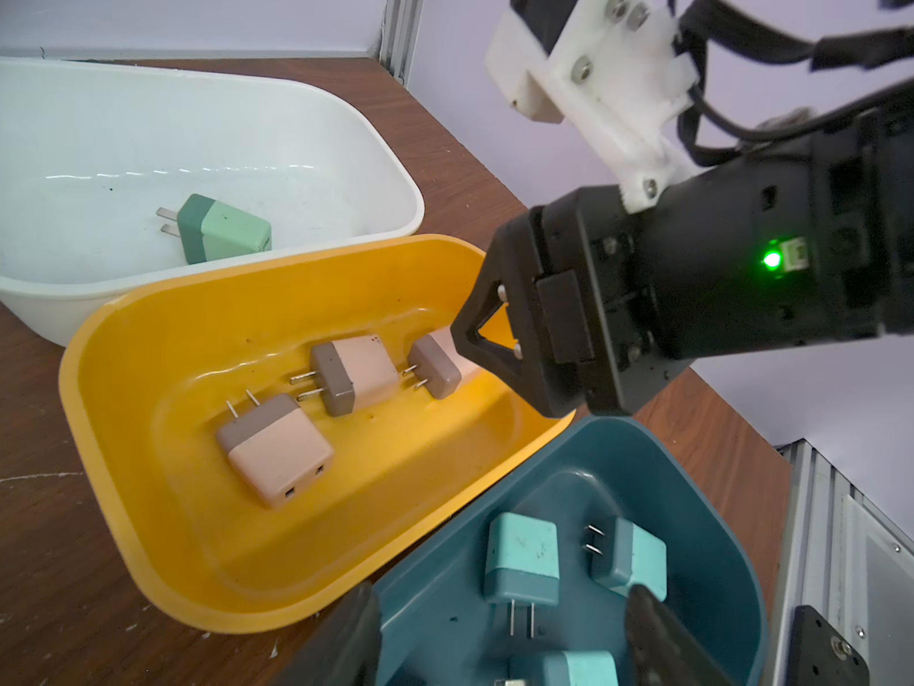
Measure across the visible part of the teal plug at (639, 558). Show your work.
Physical size ≈ 5.1 cm
Edges: (593, 553), (666, 562)
Size in pixels = √((666 − 593)² + (562 − 553)²) = 74 px
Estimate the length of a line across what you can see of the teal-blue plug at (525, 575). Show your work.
Physical size ≈ 4.4 cm
Edges: (485, 571), (558, 579)
Size in pixels = √((558 − 485)² + (579 − 571)²) = 73 px
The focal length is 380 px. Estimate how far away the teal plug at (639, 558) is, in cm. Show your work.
Depth = focal length × physical size / size in pixels = 380 × 5.1 / 74 = 26.2 cm
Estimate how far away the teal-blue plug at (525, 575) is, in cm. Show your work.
Depth = focal length × physical size / size in pixels = 380 × 4.4 / 73 = 22.9 cm
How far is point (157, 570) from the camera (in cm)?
13.6
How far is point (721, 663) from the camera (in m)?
0.226
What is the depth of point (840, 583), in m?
0.368
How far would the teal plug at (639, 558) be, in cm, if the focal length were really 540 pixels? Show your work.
Depth = focal length × physical size / size in pixels = 540 × 5.1 / 74 = 37.2 cm
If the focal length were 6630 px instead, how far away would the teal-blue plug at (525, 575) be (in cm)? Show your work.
Depth = focal length × physical size / size in pixels = 6630 × 4.4 / 73 = 399.6 cm
